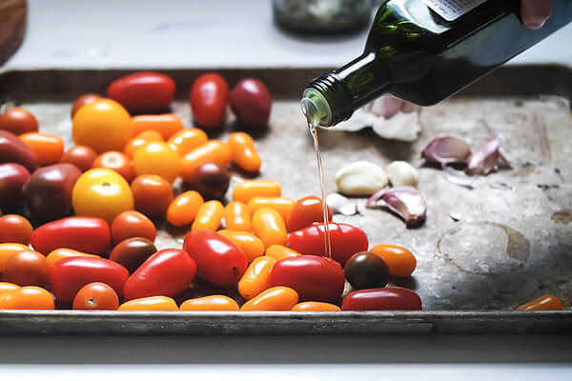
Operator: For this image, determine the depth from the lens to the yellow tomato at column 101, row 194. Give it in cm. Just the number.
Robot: 53.9
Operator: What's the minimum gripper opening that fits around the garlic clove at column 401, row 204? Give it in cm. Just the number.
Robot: 1.6
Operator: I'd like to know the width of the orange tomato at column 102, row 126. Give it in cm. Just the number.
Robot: 3.4
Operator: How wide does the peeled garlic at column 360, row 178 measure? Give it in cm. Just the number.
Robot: 1.9
